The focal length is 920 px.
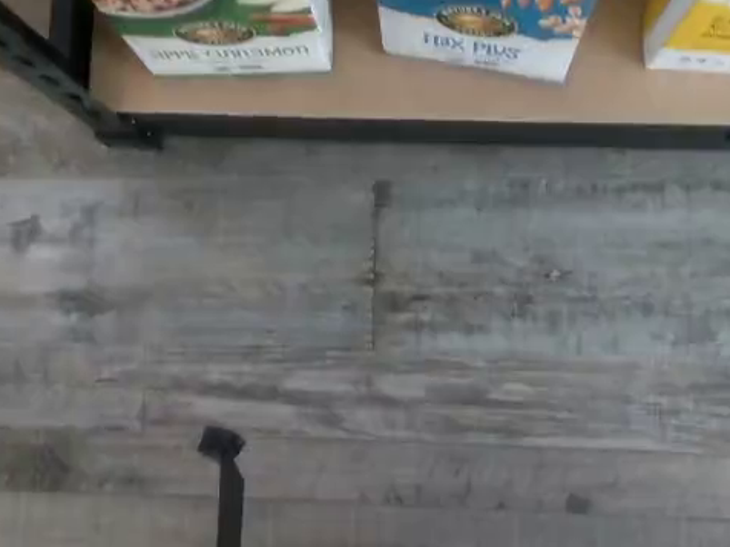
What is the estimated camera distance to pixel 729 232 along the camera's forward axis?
692 mm

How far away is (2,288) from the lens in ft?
2.420

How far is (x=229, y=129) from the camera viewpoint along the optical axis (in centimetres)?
70.4

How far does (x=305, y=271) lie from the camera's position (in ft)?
2.350

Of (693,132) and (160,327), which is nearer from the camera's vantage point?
(693,132)

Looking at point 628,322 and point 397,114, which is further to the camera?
point 628,322

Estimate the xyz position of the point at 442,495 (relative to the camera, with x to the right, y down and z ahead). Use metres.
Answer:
(0.058, 0.167, 0.690)

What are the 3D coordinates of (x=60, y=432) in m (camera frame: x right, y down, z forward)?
(-0.238, 0.125, 0.722)

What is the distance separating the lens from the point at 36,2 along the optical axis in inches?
29.66

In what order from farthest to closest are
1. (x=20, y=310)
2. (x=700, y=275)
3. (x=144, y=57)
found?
(x=20, y=310) → (x=700, y=275) → (x=144, y=57)

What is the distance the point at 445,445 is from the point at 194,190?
279 millimetres

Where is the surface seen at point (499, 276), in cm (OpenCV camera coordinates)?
(10.2, 0.2, 70.2)

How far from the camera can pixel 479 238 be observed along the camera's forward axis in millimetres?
707

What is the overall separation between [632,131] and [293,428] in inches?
13.00

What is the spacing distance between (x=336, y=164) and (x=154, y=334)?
0.195m

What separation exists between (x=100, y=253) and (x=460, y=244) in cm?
28.4

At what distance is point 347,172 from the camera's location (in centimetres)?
72.2

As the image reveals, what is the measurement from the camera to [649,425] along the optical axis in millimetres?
681

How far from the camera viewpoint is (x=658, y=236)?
69.6cm

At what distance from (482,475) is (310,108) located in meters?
0.298

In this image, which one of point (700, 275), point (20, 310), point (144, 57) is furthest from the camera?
point (20, 310)

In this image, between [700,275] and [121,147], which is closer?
[700,275]

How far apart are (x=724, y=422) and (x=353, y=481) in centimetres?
27.7
